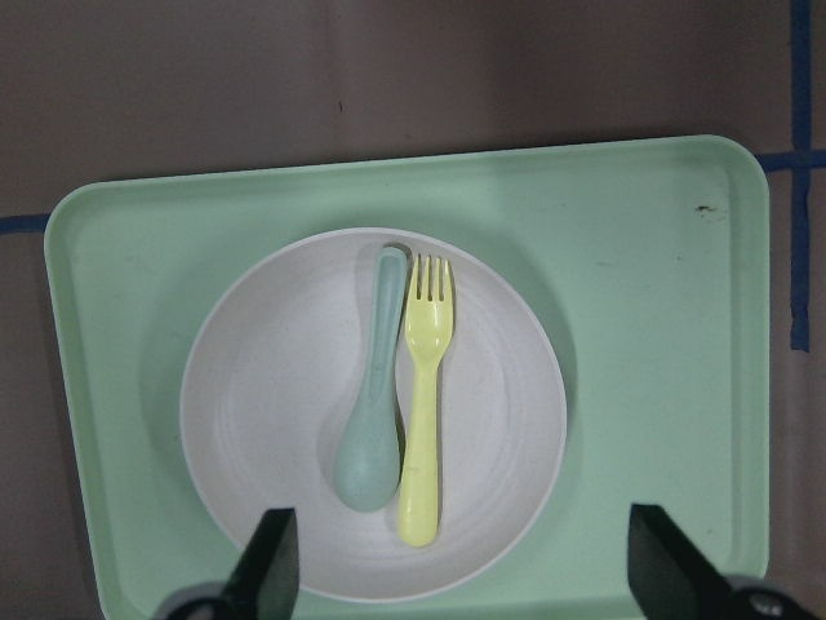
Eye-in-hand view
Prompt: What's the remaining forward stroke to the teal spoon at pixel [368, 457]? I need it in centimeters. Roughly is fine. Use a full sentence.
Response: The fingertips would come level with the teal spoon at pixel [368, 457] after a forward move of 16 centimeters.

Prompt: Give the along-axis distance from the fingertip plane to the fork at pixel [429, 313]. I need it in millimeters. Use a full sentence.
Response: The forward offset of the fork at pixel [429, 313] from the gripper's fingertips along the gripper's axis is 157 millimeters.

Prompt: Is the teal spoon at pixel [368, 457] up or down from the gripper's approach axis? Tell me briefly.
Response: Go down.

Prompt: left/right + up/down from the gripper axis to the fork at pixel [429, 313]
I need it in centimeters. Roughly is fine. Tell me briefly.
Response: You'd move 1 centimeter left and 4 centimeters up.

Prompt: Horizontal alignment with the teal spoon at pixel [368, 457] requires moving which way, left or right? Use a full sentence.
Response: In the photo, the teal spoon at pixel [368, 457] is found to the left of the gripper.

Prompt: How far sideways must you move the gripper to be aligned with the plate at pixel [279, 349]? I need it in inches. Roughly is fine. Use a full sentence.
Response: Seen from the wrist camera, the plate at pixel [279, 349] is offset from the fingertips by 3 inches left.

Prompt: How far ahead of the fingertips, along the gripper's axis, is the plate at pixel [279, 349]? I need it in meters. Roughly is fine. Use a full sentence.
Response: The gripper's remaining advance to be level with the plate at pixel [279, 349] is 0.16 meters.

